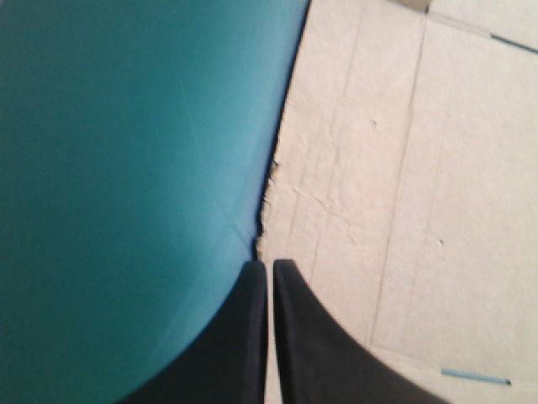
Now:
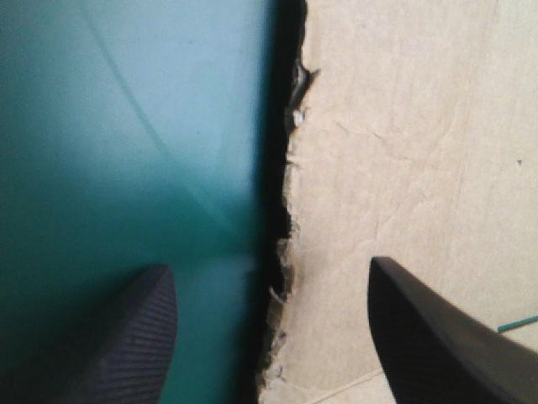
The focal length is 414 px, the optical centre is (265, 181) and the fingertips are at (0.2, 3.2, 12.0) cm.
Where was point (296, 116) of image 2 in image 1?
[269, 181]
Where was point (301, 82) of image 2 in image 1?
[273, 167]
